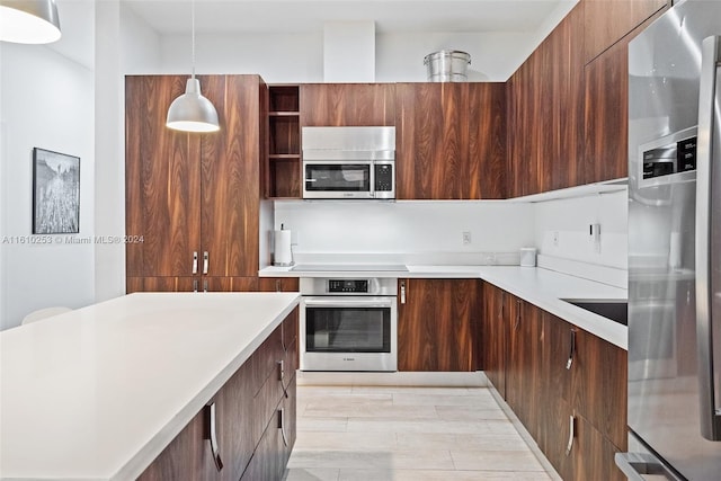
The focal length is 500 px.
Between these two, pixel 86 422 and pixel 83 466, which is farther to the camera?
pixel 86 422

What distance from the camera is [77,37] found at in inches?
168

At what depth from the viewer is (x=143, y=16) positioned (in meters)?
4.01

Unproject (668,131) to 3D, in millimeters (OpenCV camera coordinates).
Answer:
(723, -256, 1177)

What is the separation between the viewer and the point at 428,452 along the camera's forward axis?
265 centimetres

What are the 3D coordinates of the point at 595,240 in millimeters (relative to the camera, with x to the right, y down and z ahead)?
(1401, 0, 2992)

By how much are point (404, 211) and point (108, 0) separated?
9.10 ft

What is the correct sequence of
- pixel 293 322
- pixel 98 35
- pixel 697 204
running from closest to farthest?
pixel 697 204
pixel 293 322
pixel 98 35

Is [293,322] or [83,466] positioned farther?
[293,322]

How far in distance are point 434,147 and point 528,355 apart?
1881 millimetres

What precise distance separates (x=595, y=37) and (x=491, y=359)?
2.15 m

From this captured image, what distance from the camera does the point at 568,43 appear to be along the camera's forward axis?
248 cm

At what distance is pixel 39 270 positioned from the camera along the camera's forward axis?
451cm

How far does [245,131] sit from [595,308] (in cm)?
265

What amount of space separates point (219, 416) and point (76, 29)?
4032 millimetres

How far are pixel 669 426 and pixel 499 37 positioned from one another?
3802 millimetres

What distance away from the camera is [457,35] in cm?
428

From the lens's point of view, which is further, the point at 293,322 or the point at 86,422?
the point at 293,322

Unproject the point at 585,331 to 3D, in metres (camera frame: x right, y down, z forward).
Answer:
(0.84, 0.34, 1.88)

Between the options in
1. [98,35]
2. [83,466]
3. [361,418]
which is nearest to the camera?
[83,466]

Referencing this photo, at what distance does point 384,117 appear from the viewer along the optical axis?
3928mm

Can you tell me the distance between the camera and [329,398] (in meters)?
3.50

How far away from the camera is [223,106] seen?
12.3 feet
